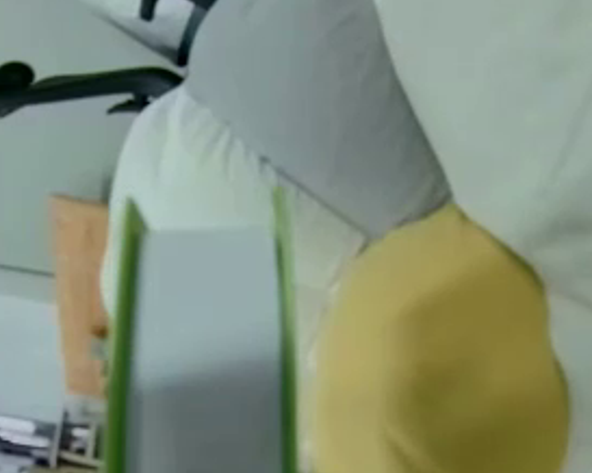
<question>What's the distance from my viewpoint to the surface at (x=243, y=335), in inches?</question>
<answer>3.1 in</answer>
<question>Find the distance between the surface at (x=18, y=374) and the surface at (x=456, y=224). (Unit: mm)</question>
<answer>3029 mm</answer>
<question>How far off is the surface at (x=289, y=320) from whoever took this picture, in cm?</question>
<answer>8.2 cm</answer>
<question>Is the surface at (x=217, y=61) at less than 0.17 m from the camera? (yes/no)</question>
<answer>No</answer>
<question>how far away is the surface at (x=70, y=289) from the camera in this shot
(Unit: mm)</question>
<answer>1495 mm</answer>
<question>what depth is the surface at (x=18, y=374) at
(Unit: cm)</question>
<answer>188.4 cm</answer>
